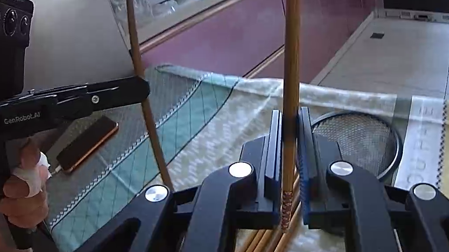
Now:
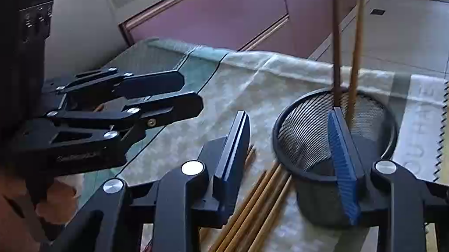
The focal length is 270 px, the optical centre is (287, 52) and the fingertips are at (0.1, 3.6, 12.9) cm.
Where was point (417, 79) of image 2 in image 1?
[418, 100]
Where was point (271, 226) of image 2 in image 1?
[290, 237]
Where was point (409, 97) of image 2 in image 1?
[411, 117]
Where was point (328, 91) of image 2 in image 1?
[336, 114]
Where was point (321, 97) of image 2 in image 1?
[331, 120]
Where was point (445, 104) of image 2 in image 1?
[444, 121]
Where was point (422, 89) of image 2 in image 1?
[423, 109]
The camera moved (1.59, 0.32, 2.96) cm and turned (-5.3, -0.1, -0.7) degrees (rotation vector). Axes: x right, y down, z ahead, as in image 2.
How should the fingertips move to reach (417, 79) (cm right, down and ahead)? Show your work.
Same point in image 1: (418, 100)
Lens distortion: too large to triangulate
Estimated depth ≈ 32.0 cm
Right of the camera ≈ 16.9 cm
Down from the camera ≈ 3.5 cm
From the fingertips = (right, down, depth) − fingertips = (16.9, 3.5, 32.0) − (0.1, 3.6, 12.9) = (16.8, -0.1, 19.1) cm
Between the fingers? no
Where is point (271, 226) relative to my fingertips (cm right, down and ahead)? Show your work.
Same point in image 1: (290, 237)
Lens distortion: too large to triangulate
Estimated depth ≈ 21.2 cm
Right of the camera ≈ -1.5 cm
Down from the camera ≈ 16.2 cm
From the fingertips = (right, down, depth) − fingertips = (-1.5, 16.2, 21.2) − (0.1, 3.6, 12.9) = (-1.6, 12.6, 8.3) cm
Between the fingers? no
